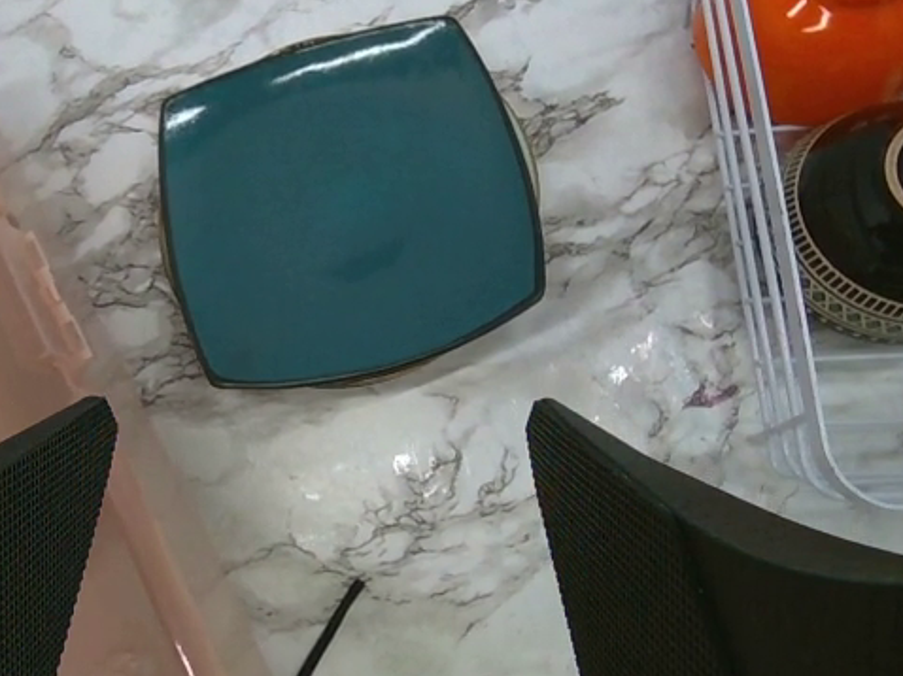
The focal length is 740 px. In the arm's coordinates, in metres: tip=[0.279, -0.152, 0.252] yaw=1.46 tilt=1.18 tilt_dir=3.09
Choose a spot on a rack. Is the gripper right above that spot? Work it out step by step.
Rack: at (856, 412)
Spot straight below the gripper: (406, 499)
Gap right in the image: about 0.218 m
Gap up in the image: about 0.036 m
Image right, in the arm's axes = (cos(yaw), sin(yaw)) = (cos(1.46), sin(1.46)) = (0.111, 0.994)
Image up, in the arm's axes = (-sin(yaw), cos(yaw)) = (-0.994, 0.111)
Move = gap right * image right + gap up * image up = 0.218 * (0.111, 0.994) + 0.036 * (-0.994, 0.111) = (-0.012, 0.221) m
Target = tip + move = (0.279, -0.152) + (-0.012, 0.221) = (0.267, 0.069) m
Length of the move = sqrt((-0.012)^2 + 0.221^2) = 0.221 m
Lined up (within 0.02 m)? 0.221 >= 0.02, so no
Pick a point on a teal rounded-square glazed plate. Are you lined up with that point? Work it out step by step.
Teal rounded-square glazed plate: at (352, 208)
Spot straight below the gripper: (406, 499)
Gap right in the image: about -0.021 m
Gap up in the image: about 0.143 m
Image right, in the arm's axes = (cos(yaw), sin(yaw)) = (cos(1.46), sin(1.46)) = (0.111, 0.994)
Image up, in the arm's axes = (-sin(yaw), cos(yaw)) = (-0.994, 0.111)
Move = gap right * image right + gap up * image up = -0.021 * (0.111, 0.994) + 0.143 * (-0.994, 0.111) = (-0.144, -0.005) m
Target = tip + move = (0.279, -0.152) + (-0.144, -0.005) = (0.135, -0.157) m
Length of the move = sqrt((-0.144)^2 + (-0.005)^2) = 0.144 m
Lined up (within 0.02 m)? 0.144 >= 0.02, so no
